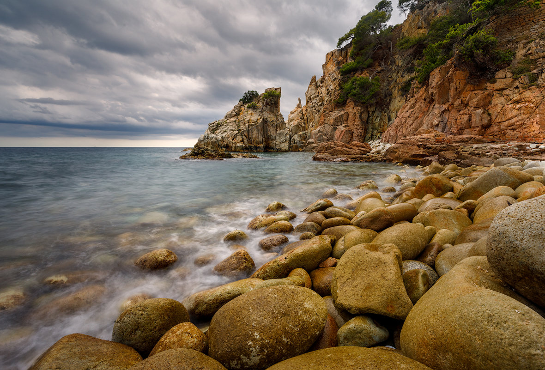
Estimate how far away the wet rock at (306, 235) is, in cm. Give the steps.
Opposite edges: (299, 236), (315, 234)
Real size ≈ 34.7 cm
Size in pixels = √((315 - 299)² + (236 - 234)²) = 16 px
Focal length ≈ 220 px
Distance = focal length × real size / size in pixels = 220 × 34.7 / 16 = 477.1 cm
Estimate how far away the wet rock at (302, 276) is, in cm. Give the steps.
Opposite edges: (288, 274), (312, 287)
Real size ≈ 38.1 cm
Size in pixels = √((312 - 288)² + (287 - 274)²) = 27 px
Distance = focal length × real size / size in pixels = 220 × 38.1 / 27 = 310.4 cm
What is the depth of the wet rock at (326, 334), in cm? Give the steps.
Opposite edges: (329, 314), (309, 351)
Real size ≈ 38.6 cm
Size in pixels = √((329 - 309)² + (351 - 314)²) = 42 px
Distance = focal length × real size / size in pixels = 220 × 38.6 / 42 = 202.2 cm
